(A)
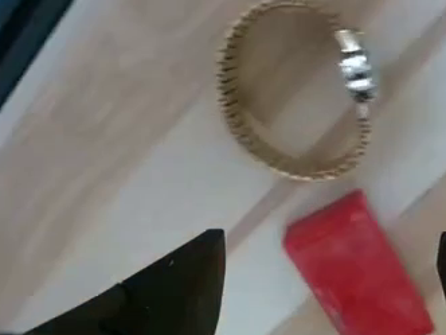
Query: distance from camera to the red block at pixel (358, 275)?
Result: roughly 16.0 cm
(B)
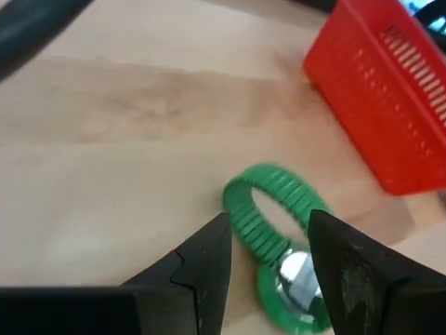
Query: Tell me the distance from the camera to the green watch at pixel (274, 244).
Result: roughly 13.5 cm
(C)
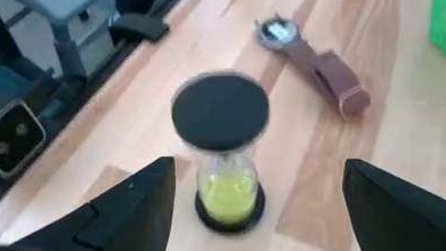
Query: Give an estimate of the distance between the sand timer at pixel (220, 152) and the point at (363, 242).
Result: roughly 8.1 cm
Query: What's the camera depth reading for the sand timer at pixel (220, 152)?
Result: roughly 16.5 cm
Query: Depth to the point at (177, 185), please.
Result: roughly 26.4 cm
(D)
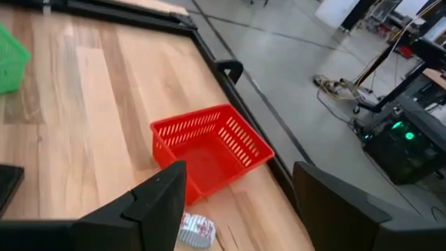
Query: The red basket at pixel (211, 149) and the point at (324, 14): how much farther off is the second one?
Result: roughly 517.0 cm
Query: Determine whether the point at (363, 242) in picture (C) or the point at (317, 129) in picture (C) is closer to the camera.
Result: the point at (363, 242) in picture (C)
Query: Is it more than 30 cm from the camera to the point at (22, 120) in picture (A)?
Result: no
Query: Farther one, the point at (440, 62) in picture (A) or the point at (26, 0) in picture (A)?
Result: the point at (26, 0) in picture (A)
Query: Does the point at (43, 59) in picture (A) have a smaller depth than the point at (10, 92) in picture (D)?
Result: yes
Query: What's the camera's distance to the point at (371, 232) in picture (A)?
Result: roughly 15.7 cm
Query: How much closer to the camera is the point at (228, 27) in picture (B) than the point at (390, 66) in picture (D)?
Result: 421.2 cm
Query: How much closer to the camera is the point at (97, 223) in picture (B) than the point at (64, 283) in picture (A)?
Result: 8.2 cm
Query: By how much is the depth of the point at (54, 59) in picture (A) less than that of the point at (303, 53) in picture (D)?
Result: 379.2 cm
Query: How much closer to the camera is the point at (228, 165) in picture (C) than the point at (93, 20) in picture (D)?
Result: 31.1 cm
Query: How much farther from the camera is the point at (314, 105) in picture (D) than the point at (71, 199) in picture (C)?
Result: 259.2 cm
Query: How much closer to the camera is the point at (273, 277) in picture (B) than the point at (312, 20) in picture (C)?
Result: 23.9 cm
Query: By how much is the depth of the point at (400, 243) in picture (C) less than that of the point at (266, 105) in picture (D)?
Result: 232.4 cm
